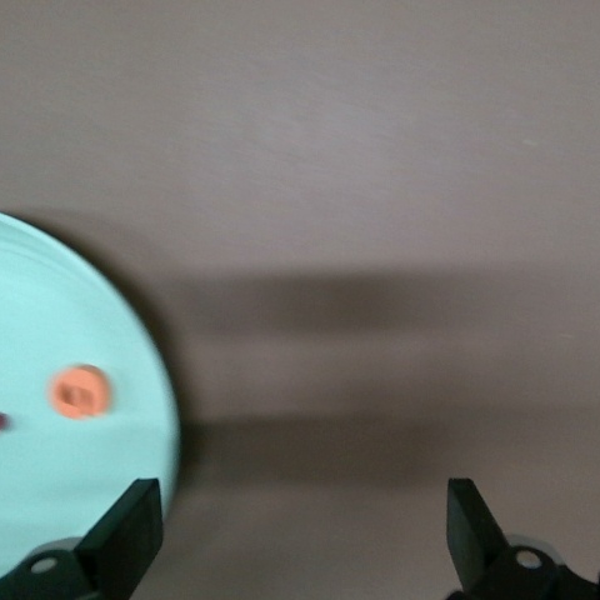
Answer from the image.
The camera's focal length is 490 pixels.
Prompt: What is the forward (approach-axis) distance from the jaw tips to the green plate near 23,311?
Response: The green plate near 23,311 is 7 cm ahead.

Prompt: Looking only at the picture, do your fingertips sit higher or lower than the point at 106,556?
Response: In the picture, the fingertips appear higher than the point at 106,556.

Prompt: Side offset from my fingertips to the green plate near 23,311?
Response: Estimate: 14 cm to the left.

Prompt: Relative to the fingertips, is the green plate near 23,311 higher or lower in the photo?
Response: In the photo, the green plate near 23,311 appears higher than the fingertips.

